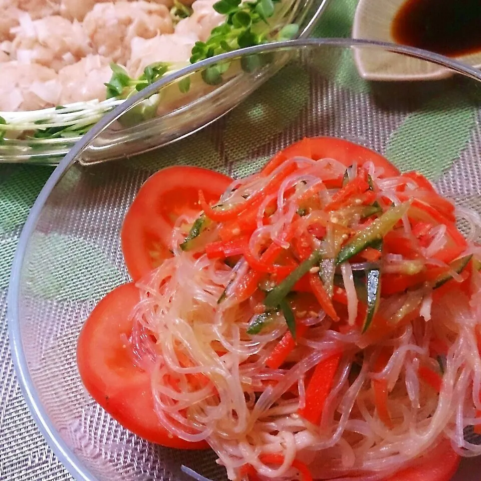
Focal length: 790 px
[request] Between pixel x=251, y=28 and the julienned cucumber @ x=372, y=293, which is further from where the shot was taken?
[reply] Pixel x=251, y=28.
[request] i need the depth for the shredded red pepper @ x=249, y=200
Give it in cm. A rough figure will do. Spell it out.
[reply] Thirty-two centimetres.
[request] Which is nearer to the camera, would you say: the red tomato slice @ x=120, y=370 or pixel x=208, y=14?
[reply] The red tomato slice @ x=120, y=370.
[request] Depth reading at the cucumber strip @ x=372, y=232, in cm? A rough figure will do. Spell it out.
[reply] Twenty-nine centimetres.
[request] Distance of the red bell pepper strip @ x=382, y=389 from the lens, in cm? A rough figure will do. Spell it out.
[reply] Thirty centimetres.
